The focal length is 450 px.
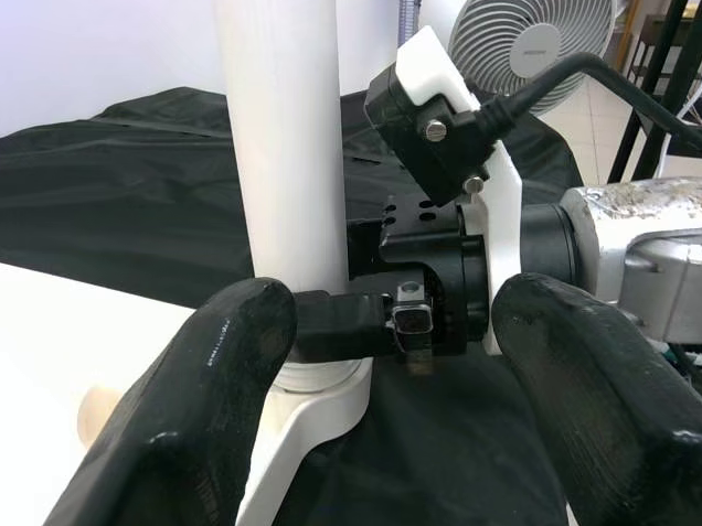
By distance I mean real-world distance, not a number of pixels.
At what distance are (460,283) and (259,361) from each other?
0.289 ft

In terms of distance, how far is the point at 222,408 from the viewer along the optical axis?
62mm

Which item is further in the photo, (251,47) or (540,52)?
(540,52)

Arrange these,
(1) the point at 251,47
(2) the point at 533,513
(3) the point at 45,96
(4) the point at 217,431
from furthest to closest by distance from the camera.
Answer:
1. (3) the point at 45,96
2. (2) the point at 533,513
3. (1) the point at 251,47
4. (4) the point at 217,431

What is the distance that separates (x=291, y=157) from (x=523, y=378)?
9.4 cm

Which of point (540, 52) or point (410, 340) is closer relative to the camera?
point (410, 340)

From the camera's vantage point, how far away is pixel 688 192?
0.147 metres

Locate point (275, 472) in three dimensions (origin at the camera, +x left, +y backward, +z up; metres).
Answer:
(0.027, -0.161, -0.075)

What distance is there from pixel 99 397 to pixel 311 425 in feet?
0.340

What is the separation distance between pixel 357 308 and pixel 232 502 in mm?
87

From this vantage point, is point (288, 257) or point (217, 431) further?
point (288, 257)

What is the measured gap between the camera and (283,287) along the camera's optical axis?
101 millimetres

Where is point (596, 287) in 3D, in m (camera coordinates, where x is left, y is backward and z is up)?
(-0.083, -0.149, -0.008)

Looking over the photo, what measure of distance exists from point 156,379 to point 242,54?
4.06 inches

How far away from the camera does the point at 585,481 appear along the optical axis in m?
0.065

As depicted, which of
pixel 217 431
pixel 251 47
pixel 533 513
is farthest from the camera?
pixel 533 513

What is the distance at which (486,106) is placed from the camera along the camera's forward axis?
0.417 ft

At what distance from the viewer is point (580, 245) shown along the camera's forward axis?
15.5 centimetres

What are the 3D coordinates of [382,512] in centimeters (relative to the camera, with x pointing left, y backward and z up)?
(-1.2, -17.3, -9.7)

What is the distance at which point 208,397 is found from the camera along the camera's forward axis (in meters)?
0.060

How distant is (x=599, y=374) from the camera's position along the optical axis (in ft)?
0.204

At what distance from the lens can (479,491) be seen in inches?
7.05

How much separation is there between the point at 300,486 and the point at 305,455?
1.4 centimetres
